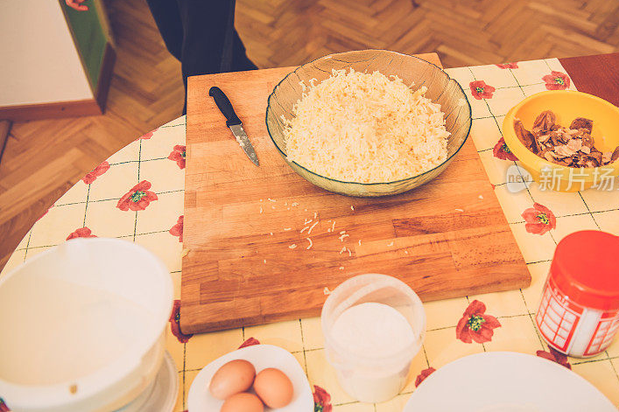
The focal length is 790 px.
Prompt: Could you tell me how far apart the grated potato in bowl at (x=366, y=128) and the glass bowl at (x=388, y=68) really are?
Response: around 19.6 cm

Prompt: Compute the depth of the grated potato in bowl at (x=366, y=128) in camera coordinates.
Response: around 111.1 cm

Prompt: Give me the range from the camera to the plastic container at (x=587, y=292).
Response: around 87.8 cm

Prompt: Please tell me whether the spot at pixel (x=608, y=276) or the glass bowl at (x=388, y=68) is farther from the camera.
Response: the glass bowl at (x=388, y=68)

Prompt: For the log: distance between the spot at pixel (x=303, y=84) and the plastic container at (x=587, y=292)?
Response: around 56.1 cm

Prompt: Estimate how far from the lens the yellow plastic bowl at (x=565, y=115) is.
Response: around 119.3 cm

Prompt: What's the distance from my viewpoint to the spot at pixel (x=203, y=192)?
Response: around 113.4 cm

